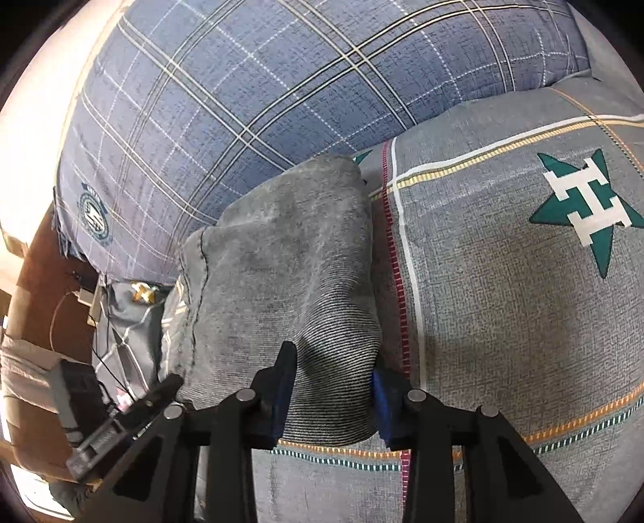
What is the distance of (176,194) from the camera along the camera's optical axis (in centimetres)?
31.8

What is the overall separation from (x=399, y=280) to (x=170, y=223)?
386 mm

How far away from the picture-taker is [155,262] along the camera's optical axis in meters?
0.441

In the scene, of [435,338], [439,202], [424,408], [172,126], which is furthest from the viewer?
[172,126]

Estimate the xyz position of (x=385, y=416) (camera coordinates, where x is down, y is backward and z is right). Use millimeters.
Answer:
(46, -75, 21)

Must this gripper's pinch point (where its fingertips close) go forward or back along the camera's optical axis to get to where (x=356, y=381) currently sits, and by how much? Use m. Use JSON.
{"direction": "back", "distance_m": 0.025}

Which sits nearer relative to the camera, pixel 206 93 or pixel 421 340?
pixel 421 340

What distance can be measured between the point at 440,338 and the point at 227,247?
0.167 metres

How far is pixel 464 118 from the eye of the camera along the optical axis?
0.181 m

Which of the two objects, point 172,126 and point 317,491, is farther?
point 172,126

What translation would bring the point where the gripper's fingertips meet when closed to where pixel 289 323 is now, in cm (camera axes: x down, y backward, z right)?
(-1.3, -1.1, -2.2)

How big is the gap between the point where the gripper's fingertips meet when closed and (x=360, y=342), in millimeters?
25

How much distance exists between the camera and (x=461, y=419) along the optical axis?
0.221 feet

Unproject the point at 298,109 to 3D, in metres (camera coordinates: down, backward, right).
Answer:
(-0.194, -0.228, -0.030)

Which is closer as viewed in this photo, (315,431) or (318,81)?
(315,431)

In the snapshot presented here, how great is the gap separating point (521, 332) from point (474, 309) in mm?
33

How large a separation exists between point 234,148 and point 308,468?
0.348 metres

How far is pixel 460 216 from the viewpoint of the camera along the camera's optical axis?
14.9 cm

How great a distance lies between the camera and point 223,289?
0.172 m

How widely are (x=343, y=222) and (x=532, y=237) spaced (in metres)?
0.122

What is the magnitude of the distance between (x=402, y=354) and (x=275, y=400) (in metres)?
0.092

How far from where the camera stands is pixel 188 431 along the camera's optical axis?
0.205 feet

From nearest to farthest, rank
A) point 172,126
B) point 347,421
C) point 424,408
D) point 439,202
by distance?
point 424,408 < point 347,421 < point 439,202 < point 172,126

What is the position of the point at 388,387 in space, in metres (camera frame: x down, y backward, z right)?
(0.039, -0.085, 0.023)

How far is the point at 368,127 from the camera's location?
0.248m

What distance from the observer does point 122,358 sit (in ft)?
1.330

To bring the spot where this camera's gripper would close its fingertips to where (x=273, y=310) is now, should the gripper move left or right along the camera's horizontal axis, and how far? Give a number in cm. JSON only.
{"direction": "left", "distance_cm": 3.4}
